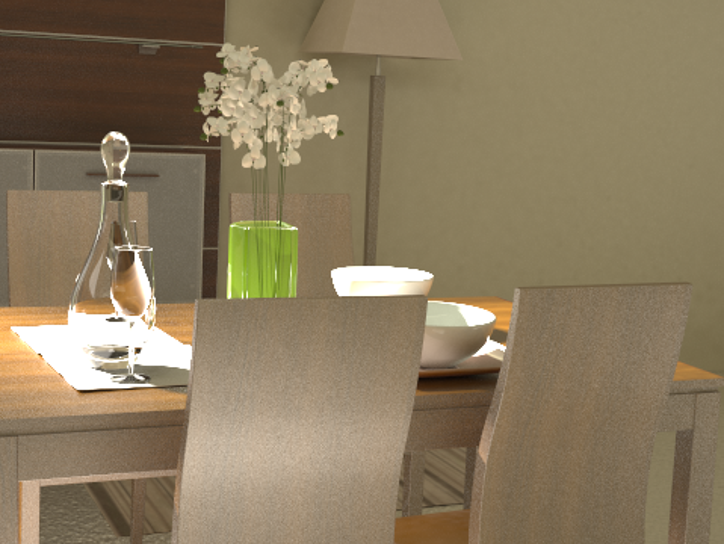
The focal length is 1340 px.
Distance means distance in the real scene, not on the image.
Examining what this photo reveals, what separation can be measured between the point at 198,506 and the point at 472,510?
0.52 meters

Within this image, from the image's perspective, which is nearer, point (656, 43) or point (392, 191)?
point (392, 191)

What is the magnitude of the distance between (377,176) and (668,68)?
1.69 metres

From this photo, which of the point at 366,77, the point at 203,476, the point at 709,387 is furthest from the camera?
the point at 366,77

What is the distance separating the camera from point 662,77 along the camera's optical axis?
6.17 meters

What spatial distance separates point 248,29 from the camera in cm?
542

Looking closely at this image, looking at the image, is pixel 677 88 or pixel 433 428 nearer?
pixel 433 428

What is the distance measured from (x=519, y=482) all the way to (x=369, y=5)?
3.09 meters

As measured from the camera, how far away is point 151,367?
249cm

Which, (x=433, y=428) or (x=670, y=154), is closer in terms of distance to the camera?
(x=433, y=428)

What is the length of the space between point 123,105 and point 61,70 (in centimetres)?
26

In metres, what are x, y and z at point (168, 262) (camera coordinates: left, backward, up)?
(0.71, -5.04, 0.04)

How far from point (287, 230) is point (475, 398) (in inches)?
21.1

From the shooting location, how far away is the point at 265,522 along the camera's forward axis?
208 centimetres

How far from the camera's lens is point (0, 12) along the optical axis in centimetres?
503

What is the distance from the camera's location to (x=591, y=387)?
229cm

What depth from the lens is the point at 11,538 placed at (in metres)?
2.15

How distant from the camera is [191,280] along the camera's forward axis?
200 inches

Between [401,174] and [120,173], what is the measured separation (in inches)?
133

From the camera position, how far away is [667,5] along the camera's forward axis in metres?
6.12

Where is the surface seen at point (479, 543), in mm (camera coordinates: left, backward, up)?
(-203, -2294, -465)

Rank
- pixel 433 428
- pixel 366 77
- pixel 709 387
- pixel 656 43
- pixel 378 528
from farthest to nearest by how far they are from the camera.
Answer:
pixel 656 43 → pixel 366 77 → pixel 709 387 → pixel 433 428 → pixel 378 528

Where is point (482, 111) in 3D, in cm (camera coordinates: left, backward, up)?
(-53, -585, 71)
